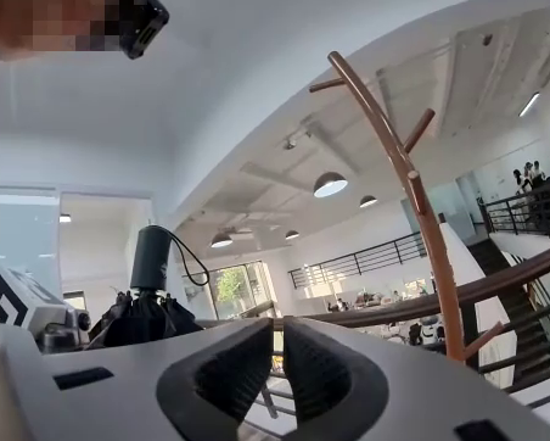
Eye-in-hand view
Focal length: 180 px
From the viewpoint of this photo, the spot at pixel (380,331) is 640.9 centimeters away.
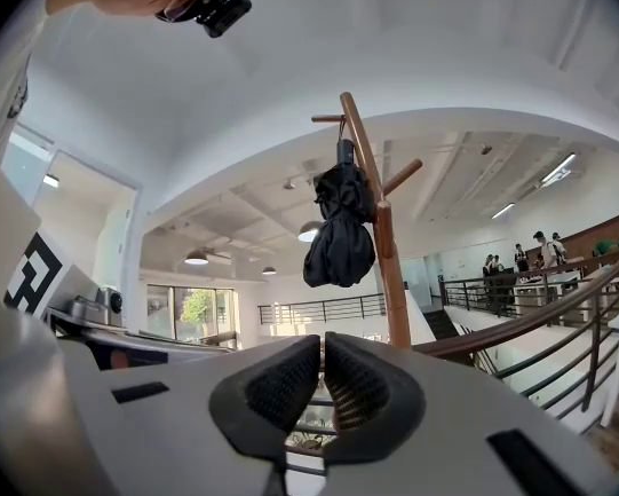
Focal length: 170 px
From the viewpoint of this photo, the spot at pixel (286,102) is 120.8 centimeters away.
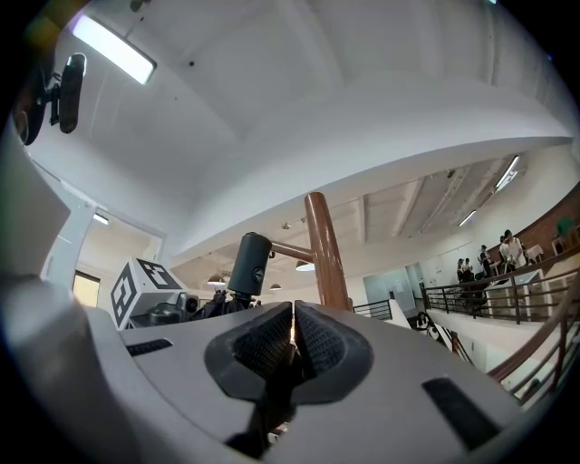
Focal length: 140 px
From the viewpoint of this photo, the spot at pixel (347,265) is 609.0 centimeters away.
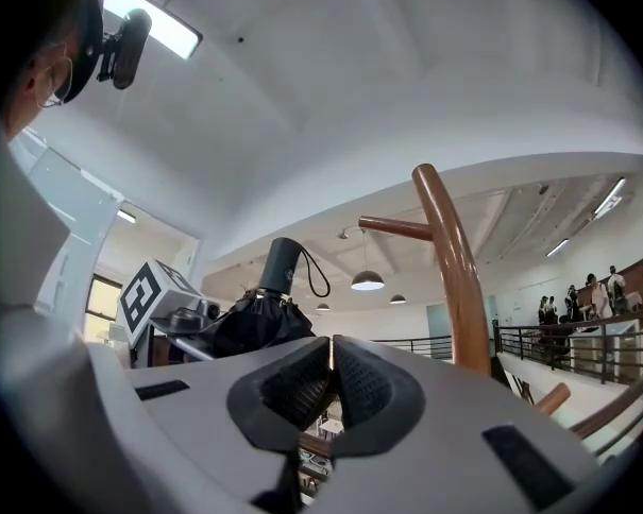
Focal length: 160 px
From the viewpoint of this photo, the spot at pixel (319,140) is 146.4 centimeters away.
